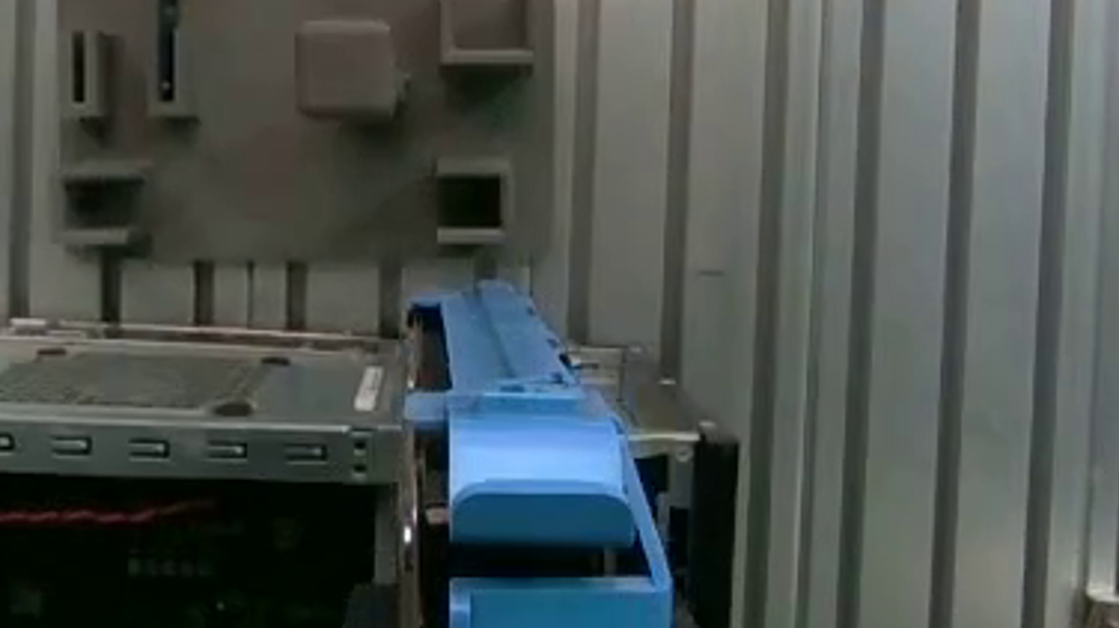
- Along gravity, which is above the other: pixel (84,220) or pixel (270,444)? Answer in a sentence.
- Pixel (270,444) is higher.
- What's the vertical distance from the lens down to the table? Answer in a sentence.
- The camera is at 0.502 m.
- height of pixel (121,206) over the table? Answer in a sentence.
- Its height is 0.019 m.
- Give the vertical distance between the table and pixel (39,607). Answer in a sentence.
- Its height is 0.019 m.
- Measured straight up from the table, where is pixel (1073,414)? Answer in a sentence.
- It's 0.000 m up.
